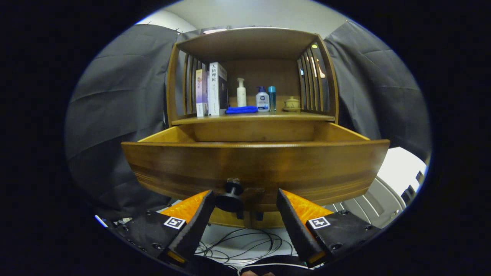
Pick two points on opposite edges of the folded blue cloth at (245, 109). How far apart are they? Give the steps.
Actual span ≈ 13.9 cm
Edge pixels: (225, 111), (257, 109)
Span in the image = sqrt((257 - 225)^2 + (111 - 109)^2) = 32 px
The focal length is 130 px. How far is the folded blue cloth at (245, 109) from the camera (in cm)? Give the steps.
Distance = focal length * actual span / span in the image = 130 * 13.9 / 32 = 56.5 cm
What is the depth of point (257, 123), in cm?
42.6
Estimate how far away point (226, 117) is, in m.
0.37
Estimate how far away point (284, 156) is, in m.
0.13
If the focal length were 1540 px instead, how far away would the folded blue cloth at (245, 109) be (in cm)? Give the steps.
Distance = focal length * actual span / span in the image = 1540 * 13.9 / 32 = 668.9 cm
